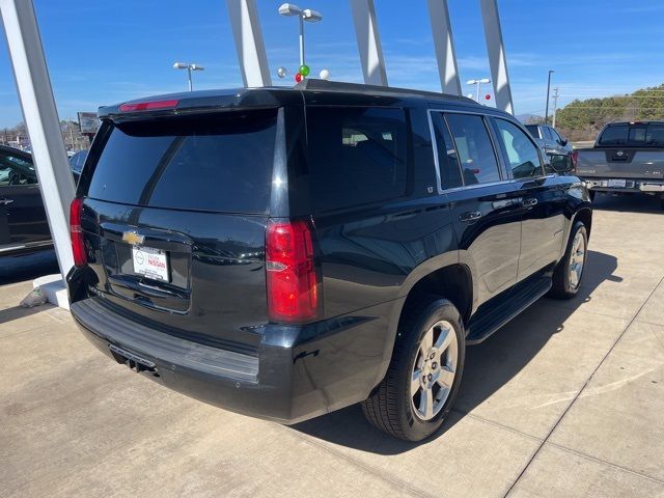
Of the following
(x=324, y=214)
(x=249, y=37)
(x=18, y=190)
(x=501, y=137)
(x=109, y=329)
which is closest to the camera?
(x=324, y=214)

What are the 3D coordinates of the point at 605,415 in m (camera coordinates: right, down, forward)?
(1.64, 1.00, 3.09)

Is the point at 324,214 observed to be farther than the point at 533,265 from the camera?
No

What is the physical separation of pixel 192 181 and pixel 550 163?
3.61 metres

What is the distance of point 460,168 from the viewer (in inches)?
124

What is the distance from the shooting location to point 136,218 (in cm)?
254

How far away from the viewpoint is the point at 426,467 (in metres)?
2.64

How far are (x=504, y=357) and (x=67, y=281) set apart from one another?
3.07 m

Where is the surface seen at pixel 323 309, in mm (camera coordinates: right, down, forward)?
(-37, 254, 2152)

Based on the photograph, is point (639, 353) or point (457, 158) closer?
point (457, 158)

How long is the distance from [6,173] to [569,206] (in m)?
6.52

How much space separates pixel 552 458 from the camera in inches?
106

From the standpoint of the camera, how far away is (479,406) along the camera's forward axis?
10.5 feet

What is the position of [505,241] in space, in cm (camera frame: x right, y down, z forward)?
(121, -5, 358)

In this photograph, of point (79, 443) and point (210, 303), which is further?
point (79, 443)

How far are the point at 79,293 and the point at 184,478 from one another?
4.31ft

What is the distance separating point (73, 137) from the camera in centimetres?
2648

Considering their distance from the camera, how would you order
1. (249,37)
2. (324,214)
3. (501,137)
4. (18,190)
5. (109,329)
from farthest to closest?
(249,37)
(18,190)
(501,137)
(109,329)
(324,214)

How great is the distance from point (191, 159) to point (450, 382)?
1.91 m

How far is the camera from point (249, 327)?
2.20 metres

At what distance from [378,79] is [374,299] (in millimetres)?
8134

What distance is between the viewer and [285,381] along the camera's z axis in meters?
2.08

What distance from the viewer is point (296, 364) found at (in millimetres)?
2076
